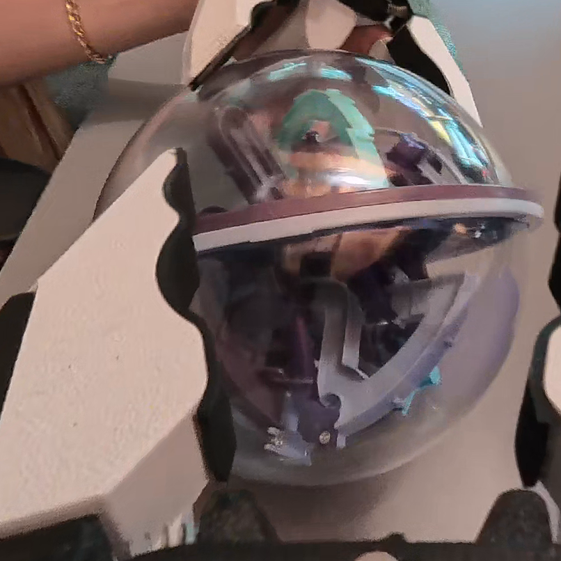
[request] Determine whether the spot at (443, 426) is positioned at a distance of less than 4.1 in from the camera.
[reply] no
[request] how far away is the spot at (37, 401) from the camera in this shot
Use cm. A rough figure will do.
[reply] 8 cm from the camera.
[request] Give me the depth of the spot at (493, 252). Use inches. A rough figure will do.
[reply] 6 in, roughly.
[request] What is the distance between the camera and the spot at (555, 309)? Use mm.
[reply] Around 288 mm.
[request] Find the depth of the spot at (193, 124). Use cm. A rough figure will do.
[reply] Close to 16 cm.
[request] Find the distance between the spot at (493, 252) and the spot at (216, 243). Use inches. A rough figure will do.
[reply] My estimate is 3 in.
